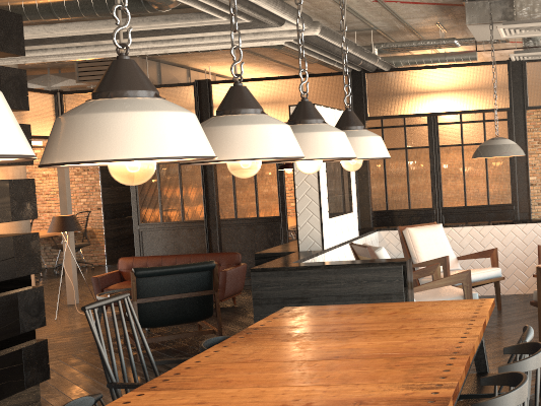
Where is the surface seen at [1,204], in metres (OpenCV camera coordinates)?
(-1.73, 0.01, 6.24)

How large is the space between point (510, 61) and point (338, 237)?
3449 mm

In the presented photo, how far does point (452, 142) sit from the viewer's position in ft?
36.5

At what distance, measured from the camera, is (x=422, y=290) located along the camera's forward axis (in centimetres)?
671

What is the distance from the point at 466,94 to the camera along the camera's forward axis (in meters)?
10.0

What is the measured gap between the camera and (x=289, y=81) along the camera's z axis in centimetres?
1072

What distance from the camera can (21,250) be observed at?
6420 millimetres

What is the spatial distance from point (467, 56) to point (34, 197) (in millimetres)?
6084

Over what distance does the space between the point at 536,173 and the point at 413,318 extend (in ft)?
36.5

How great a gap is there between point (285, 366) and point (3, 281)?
3549 millimetres

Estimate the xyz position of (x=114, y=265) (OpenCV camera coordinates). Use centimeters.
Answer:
(-278, 116, 1689)

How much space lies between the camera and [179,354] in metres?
7.74

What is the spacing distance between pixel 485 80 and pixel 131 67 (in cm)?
857

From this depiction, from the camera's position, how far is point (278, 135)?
2.48 metres

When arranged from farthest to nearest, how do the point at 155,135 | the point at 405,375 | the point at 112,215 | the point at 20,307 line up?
the point at 112,215 > the point at 20,307 > the point at 405,375 > the point at 155,135

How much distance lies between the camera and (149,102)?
1.87 m

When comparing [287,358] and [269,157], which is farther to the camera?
[287,358]

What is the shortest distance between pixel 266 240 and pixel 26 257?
5802mm

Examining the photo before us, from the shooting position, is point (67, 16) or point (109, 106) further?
point (67, 16)

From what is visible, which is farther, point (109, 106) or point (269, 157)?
point (269, 157)

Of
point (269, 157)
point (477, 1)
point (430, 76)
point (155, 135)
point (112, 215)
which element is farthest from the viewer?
point (112, 215)

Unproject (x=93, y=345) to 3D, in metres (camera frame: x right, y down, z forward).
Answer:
(-1.59, 1.35, 8.60)

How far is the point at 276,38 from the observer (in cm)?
765
